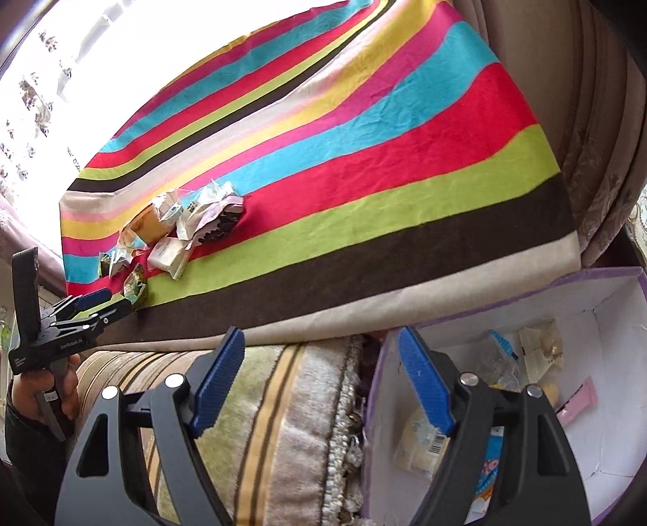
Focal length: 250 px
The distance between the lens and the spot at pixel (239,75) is 416 mm.
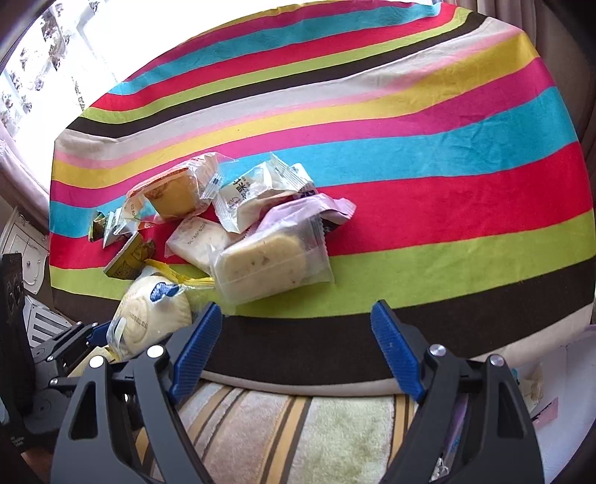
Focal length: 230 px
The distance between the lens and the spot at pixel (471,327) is 112 mm.
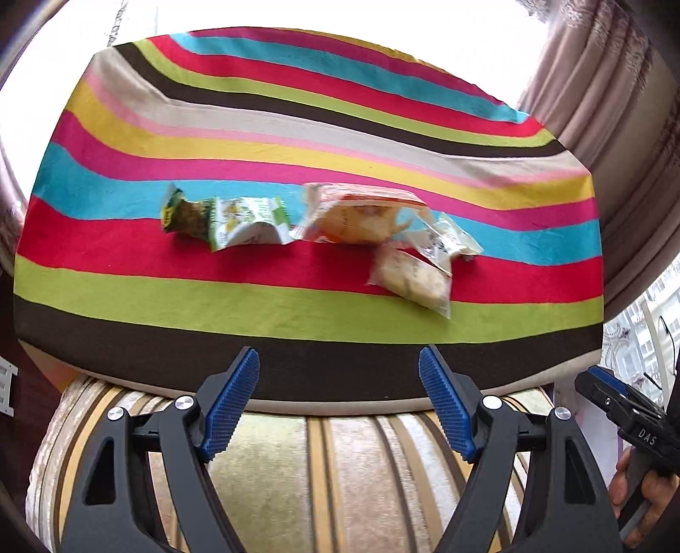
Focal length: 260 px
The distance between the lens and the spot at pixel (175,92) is 273 mm.
